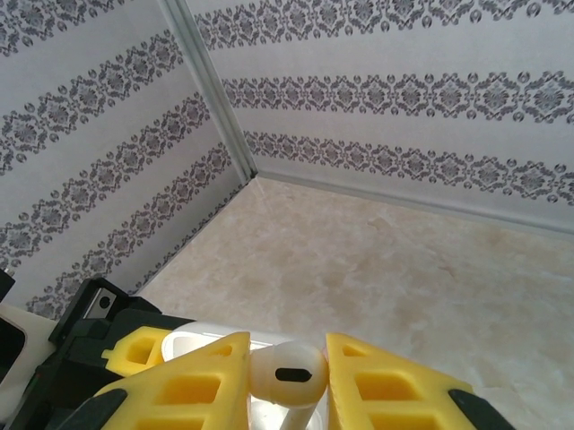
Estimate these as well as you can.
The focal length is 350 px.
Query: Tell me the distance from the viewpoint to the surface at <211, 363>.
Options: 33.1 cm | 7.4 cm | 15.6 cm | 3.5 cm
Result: 7.4 cm
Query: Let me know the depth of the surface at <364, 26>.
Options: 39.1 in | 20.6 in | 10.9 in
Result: 20.6 in
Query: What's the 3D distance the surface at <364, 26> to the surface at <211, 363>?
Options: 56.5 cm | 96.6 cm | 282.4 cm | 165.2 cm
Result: 56.5 cm
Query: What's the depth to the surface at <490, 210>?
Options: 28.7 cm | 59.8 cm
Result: 59.8 cm
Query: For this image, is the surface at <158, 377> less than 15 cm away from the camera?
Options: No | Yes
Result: Yes
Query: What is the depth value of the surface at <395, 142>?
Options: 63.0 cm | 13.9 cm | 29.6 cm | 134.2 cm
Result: 63.0 cm
